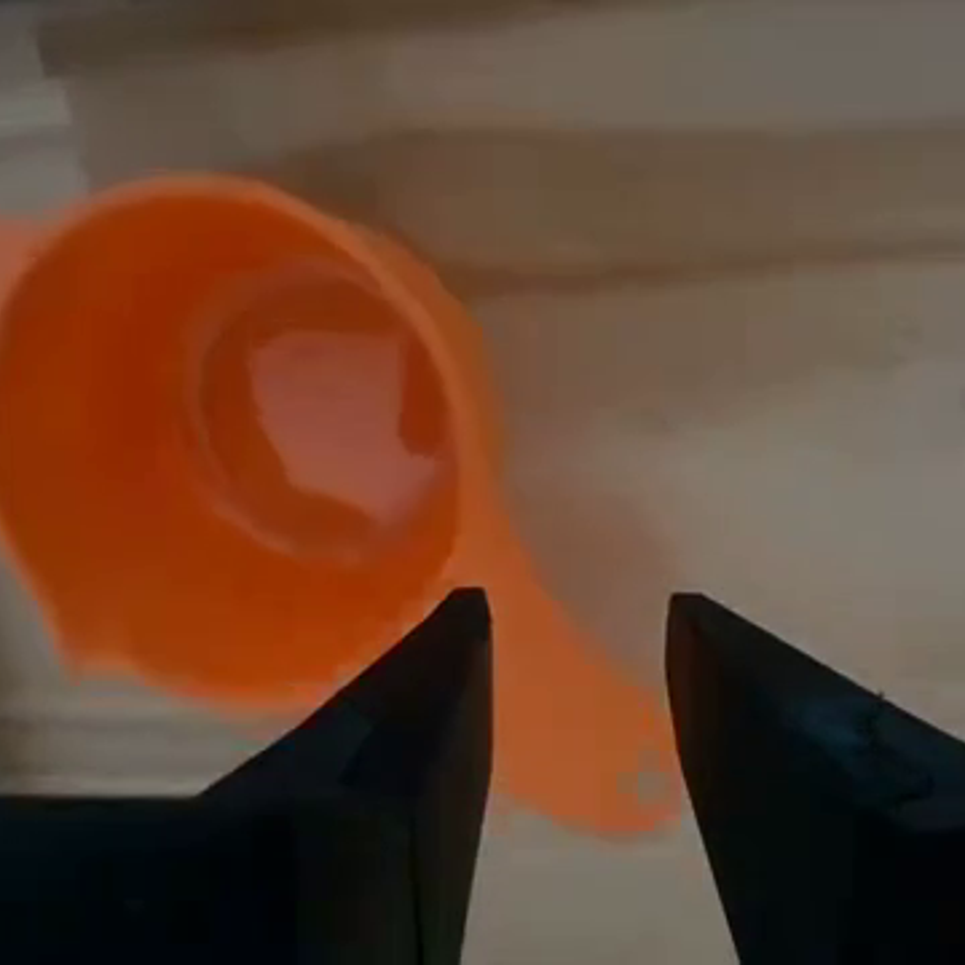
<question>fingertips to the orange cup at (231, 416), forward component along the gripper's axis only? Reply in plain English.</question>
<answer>83 mm along the approach axis.</answer>
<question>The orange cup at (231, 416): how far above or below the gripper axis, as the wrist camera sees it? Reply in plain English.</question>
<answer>Offset is 7 mm up.</answer>
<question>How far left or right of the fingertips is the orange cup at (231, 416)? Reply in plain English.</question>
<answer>Best guess: 71 mm to the left.</answer>
